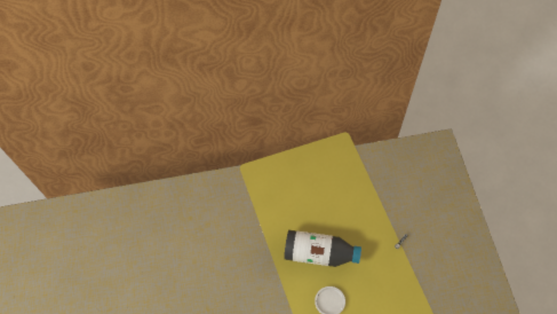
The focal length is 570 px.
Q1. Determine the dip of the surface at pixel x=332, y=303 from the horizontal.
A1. Approx. 0°.

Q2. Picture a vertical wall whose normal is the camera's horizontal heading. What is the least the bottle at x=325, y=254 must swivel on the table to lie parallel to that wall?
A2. Approx. 9°.

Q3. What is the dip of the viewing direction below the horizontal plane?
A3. Approx. 60°.

